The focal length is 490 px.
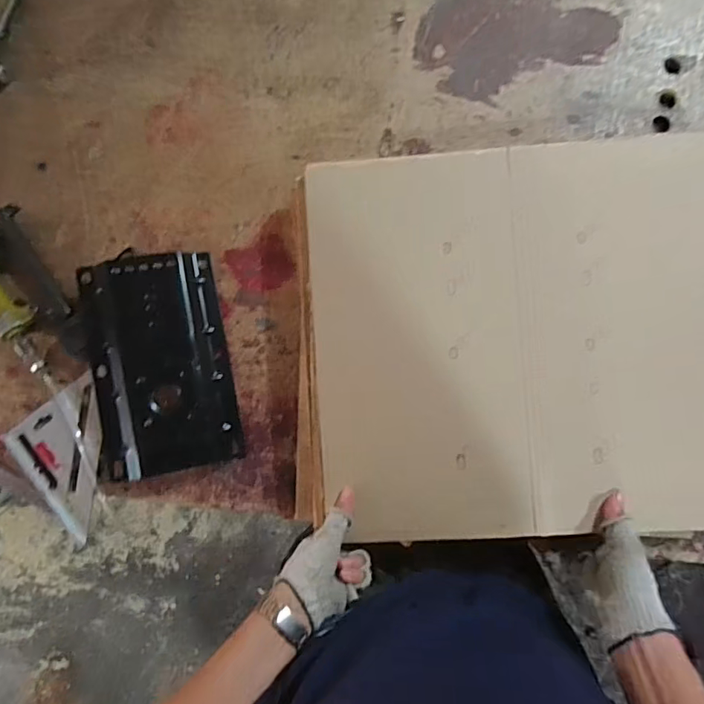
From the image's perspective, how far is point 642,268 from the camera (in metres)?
0.588

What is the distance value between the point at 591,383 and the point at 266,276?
40.3 centimetres

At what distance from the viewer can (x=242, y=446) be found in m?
0.620

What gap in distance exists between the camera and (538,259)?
1.947 feet

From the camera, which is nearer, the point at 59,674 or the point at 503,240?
the point at 503,240

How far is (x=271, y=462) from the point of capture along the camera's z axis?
62.3cm

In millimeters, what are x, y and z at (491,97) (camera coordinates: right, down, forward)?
(171, -320, 677)

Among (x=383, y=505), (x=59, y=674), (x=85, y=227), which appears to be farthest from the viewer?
(x=59, y=674)

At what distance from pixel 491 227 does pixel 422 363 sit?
0.565 ft

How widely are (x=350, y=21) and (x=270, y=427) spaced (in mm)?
539

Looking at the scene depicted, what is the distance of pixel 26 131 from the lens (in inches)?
25.00

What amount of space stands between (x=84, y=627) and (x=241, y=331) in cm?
118.0

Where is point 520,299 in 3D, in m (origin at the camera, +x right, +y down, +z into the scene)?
(0.183, -0.056, 0.588)

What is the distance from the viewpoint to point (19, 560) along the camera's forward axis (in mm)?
1253

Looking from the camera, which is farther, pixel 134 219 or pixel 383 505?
pixel 134 219

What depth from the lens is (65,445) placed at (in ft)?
1.977

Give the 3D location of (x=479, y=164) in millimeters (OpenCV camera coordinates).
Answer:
(136, -207, 589)

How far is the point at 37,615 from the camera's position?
125.6 cm

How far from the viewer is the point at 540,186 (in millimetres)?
599

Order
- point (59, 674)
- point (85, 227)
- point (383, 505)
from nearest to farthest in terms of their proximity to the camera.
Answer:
point (383, 505)
point (85, 227)
point (59, 674)

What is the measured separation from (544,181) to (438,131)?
15.6 centimetres

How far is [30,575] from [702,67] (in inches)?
69.45

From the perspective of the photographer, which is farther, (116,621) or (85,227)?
(116,621)
